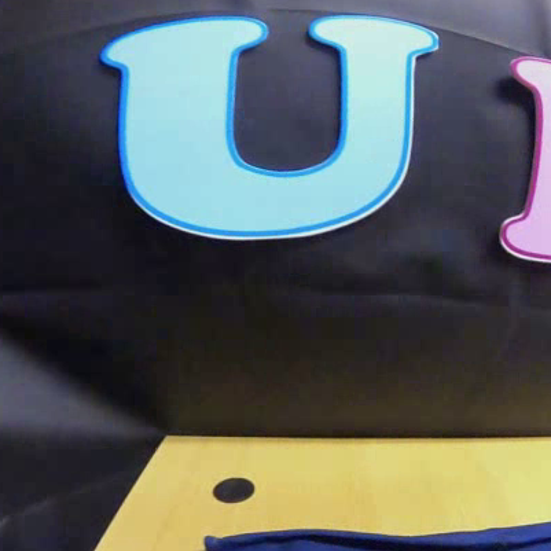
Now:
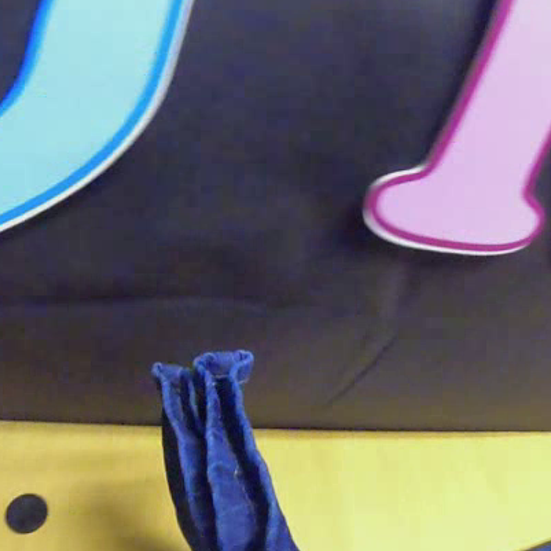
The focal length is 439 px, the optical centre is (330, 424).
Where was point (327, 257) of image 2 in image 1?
[483, 268]
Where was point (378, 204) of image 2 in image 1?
[506, 235]
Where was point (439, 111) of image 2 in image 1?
[524, 182]
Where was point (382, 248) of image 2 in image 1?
[511, 262]
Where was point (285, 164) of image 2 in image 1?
[462, 213]
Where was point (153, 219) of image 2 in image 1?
[395, 241]
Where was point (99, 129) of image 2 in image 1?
[377, 186]
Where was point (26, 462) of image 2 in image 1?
[227, 455]
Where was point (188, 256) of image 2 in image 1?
[410, 266]
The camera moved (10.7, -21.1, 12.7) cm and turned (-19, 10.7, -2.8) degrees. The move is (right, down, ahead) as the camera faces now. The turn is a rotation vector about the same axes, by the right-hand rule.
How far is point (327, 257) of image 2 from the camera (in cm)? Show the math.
Match in image 1: (483, 268)
Lens distortion: too large to triangulate
Depth: about 25.0 cm
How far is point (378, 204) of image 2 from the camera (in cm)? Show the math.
Match in image 1: (506, 235)
Lens distortion: too large to triangulate
Depth: about 21.0 cm
